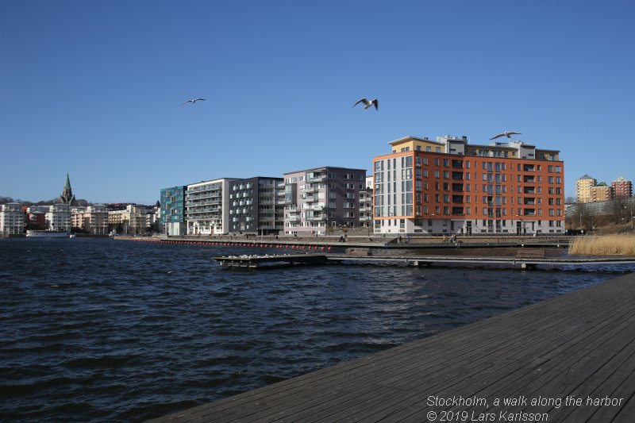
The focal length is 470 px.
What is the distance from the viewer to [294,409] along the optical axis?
6.91 metres

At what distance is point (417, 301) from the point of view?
26.4 meters

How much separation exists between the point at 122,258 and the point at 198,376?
6696cm

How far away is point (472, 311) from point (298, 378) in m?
16.6

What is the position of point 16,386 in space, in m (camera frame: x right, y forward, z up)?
(-8.34, 12.99, -4.83)

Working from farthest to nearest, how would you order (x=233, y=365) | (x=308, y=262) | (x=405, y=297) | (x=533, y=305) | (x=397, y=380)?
(x=308, y=262) > (x=405, y=297) > (x=533, y=305) > (x=233, y=365) > (x=397, y=380)

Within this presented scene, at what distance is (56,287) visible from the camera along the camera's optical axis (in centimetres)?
3500

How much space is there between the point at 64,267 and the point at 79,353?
43496 mm

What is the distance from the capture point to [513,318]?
1437 cm

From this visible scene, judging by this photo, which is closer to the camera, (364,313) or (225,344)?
(225,344)

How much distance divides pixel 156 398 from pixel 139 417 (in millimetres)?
1188

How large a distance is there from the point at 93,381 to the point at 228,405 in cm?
810

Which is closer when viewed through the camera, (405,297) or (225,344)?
(225,344)

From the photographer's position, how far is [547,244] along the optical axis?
76125mm

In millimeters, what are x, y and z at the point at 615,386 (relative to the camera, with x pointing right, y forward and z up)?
(4726, 7441, -2782)

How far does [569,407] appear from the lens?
21.9 ft

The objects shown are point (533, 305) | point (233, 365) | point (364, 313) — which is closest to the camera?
point (233, 365)

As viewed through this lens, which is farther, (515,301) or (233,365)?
(515,301)

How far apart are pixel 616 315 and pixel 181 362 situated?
527 inches

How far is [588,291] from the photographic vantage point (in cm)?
1998

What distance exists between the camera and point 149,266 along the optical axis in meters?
57.2

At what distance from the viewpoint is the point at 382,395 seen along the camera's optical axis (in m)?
7.43

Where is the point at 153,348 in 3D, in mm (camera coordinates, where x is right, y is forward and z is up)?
(-5823, 16672, -4879)
